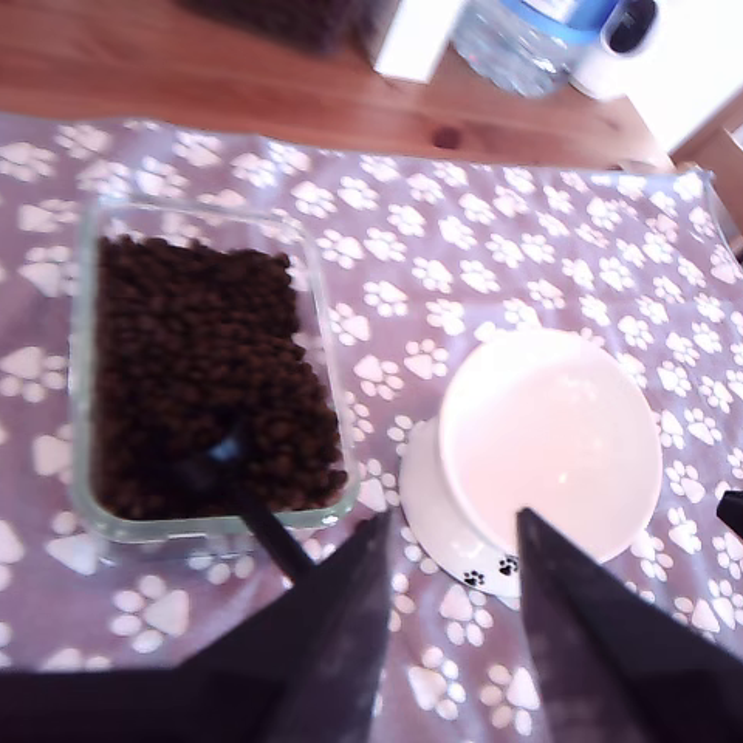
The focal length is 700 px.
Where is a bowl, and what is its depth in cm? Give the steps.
Pixel: (545, 429)
Opposite edges: (437, 562), (626, 373)
Span in the image = sqrt((626 - 437)^2 + (562 - 373)^2) = 267 px
Physical span: about 15.1 cm
Depth = focal length * physical span / span in the image = 700 * 15.1 / 267 = 39.6 cm
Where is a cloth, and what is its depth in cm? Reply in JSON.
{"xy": [445, 254], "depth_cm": 53.5}
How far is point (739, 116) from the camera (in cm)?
84.1
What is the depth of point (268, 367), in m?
0.356
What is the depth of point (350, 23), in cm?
65.6
